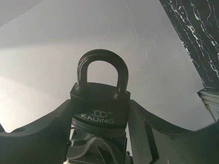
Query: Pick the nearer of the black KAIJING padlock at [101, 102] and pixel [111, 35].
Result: black KAIJING padlock at [101, 102]
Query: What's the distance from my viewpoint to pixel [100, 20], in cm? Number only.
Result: 68.9
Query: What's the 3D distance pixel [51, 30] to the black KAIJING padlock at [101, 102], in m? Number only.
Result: 0.666
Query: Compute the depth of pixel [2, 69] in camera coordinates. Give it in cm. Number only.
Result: 68.8
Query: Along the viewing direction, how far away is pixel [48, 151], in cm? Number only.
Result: 7.4
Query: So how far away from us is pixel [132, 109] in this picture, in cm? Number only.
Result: 11.8
